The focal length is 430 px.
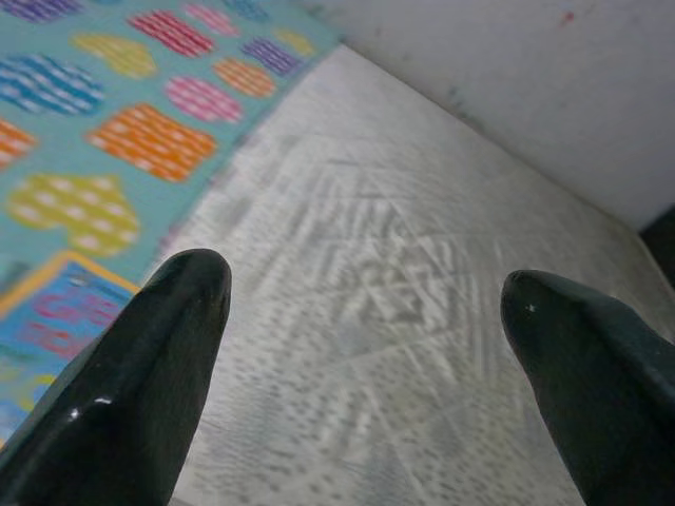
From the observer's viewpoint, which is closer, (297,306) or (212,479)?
(212,479)

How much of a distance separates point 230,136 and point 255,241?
0.769 ft

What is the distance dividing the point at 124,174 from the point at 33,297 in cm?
21.6

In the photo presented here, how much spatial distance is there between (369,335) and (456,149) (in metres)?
0.827

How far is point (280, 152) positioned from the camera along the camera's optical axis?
29.79 inches

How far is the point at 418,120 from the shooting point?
1.228m

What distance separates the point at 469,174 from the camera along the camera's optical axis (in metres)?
1.146

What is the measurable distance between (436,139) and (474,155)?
0.149 meters

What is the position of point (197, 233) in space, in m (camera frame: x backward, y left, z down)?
(-0.541, 0.186, -0.025)

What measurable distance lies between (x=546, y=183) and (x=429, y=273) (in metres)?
0.923

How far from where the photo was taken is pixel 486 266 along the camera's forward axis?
85.3 centimetres

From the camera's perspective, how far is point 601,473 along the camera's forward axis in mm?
69

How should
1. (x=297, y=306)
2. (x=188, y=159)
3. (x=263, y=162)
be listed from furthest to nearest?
(x=263, y=162) → (x=188, y=159) → (x=297, y=306)

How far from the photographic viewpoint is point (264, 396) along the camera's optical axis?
438 millimetres

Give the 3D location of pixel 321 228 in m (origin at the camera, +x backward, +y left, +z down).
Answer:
(-0.672, 0.037, -0.039)

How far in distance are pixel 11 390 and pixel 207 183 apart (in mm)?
353

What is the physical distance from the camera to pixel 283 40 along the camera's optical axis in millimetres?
1109

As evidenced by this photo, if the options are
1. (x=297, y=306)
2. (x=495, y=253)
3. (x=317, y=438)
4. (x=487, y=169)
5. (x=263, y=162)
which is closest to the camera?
(x=317, y=438)

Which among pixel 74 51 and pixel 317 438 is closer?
pixel 317 438

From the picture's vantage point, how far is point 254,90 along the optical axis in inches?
33.93

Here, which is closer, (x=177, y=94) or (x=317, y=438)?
(x=317, y=438)

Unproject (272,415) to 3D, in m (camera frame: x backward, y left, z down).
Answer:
(-0.430, 0.073, 0.164)

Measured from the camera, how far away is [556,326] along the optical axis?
0.080 meters
